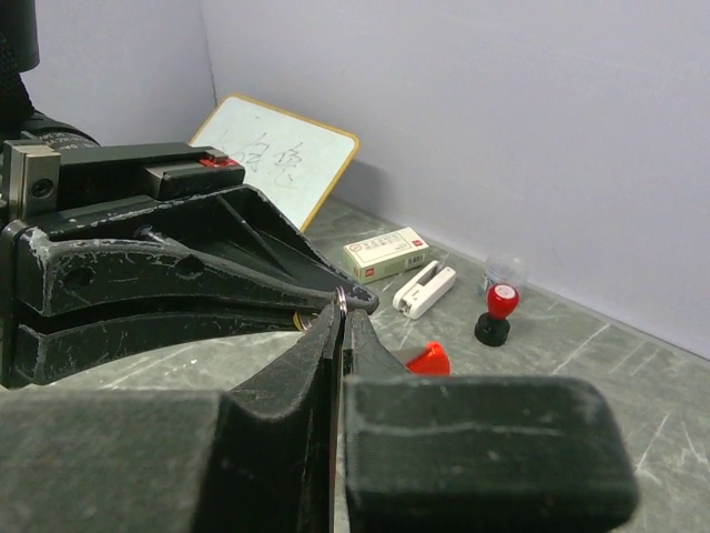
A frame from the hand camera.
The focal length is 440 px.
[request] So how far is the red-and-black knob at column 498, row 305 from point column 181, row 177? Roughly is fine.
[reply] 42 cm
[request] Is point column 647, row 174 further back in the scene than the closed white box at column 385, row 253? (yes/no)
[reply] no
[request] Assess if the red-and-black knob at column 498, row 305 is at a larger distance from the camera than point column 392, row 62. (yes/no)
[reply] no
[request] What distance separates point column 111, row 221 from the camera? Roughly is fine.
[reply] 13 cm
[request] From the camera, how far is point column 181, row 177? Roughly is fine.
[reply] 16 cm
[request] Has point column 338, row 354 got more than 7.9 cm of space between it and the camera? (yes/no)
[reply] yes
